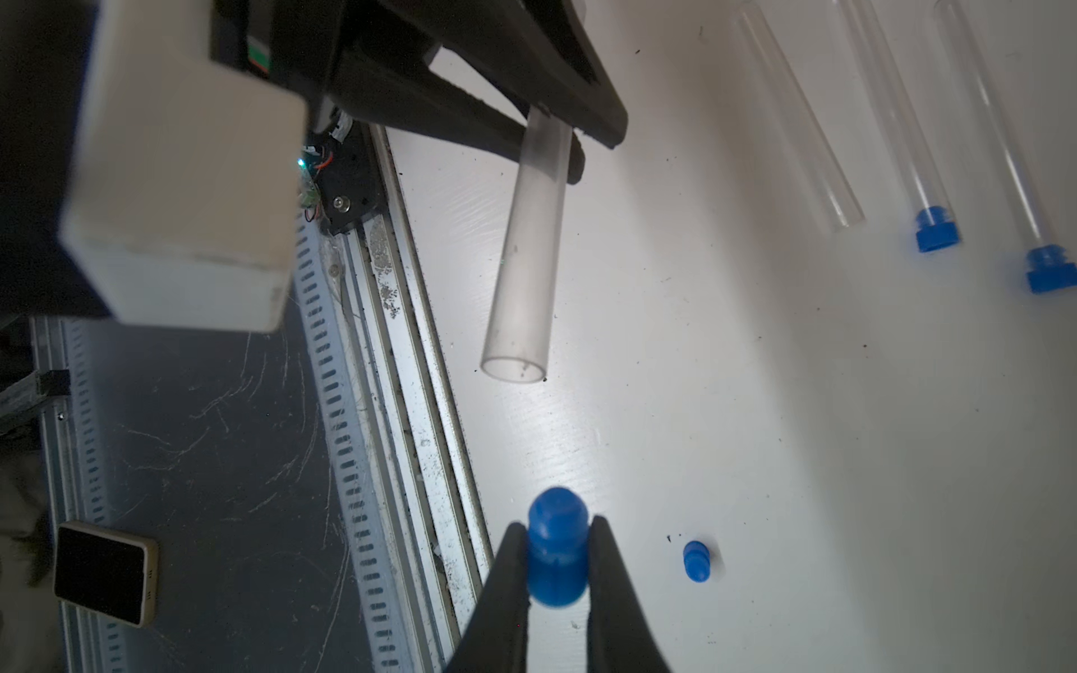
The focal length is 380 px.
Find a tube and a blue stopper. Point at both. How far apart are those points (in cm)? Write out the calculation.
Tube: at (937, 227), depth ≈ 20.4 cm
Blue stopper: at (558, 529), depth ≈ 8.4 cm
Offset across the image ≈ 22.8 cm
Depth offset = 20.4 − 8.4 = 12.0 cm
Distance = √(offset across the image² + depth offset²) = √(22.8² + 12.0²) = 25.8 cm
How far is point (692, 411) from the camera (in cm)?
24.5
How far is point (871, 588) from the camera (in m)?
0.213
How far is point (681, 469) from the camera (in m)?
0.246
